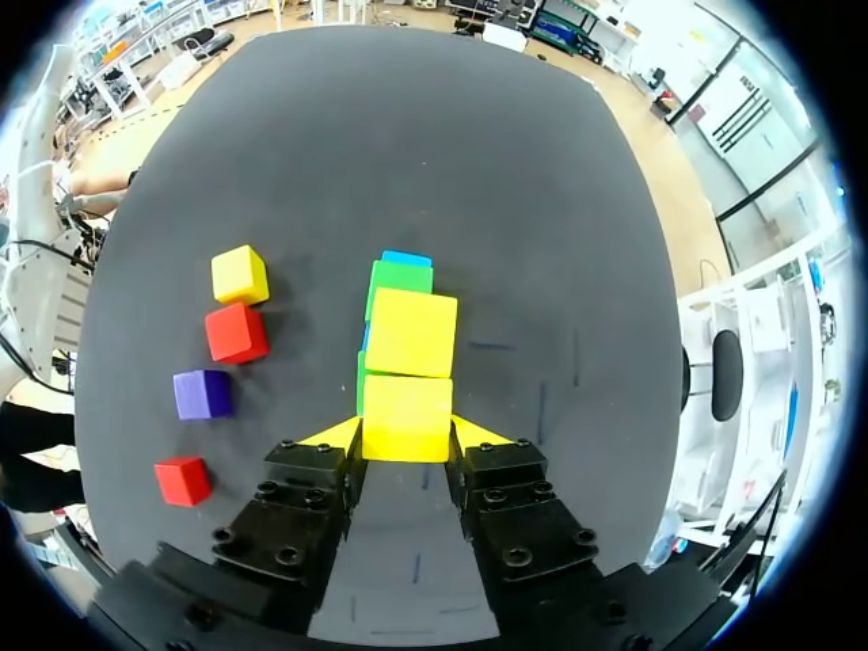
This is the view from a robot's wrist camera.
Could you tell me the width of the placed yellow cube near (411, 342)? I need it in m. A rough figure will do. 0.03 metres
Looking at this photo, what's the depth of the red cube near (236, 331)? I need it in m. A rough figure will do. 0.15 metres
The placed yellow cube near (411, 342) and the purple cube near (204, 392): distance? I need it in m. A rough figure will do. 0.14 metres
